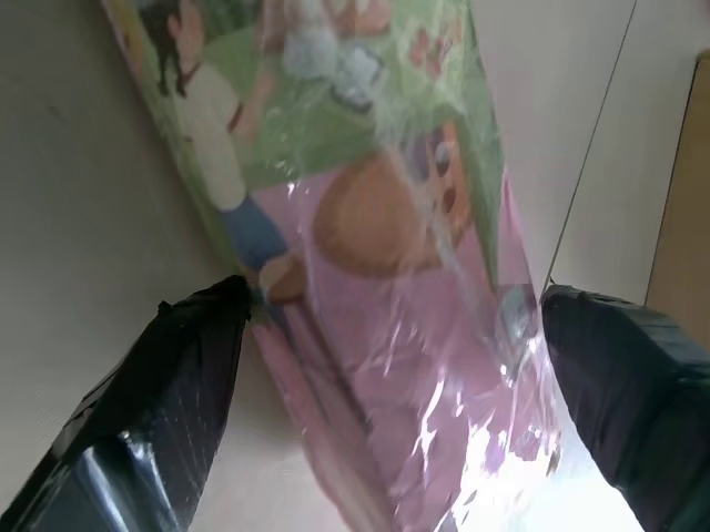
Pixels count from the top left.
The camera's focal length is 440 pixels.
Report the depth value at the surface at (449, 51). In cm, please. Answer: 7.2
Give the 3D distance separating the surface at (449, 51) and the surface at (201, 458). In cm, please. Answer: 7.9
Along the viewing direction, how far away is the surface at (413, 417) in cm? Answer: 8.0
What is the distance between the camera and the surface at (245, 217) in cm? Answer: 7.2
